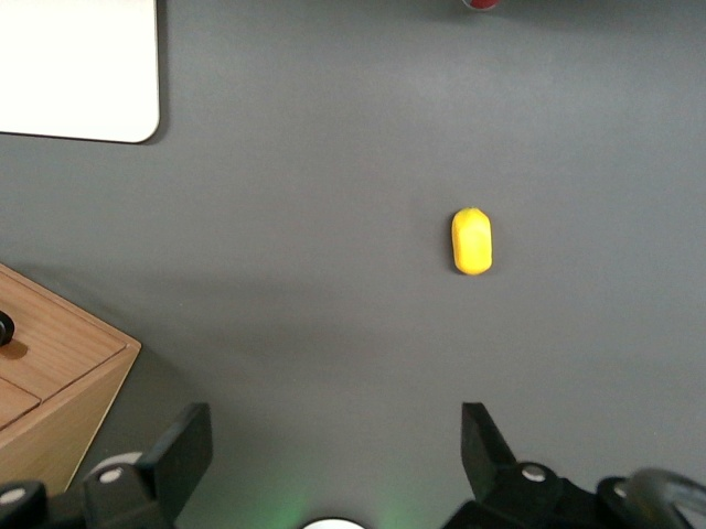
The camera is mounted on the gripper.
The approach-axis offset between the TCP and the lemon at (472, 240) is 359 millimetres.
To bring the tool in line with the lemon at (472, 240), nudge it right.
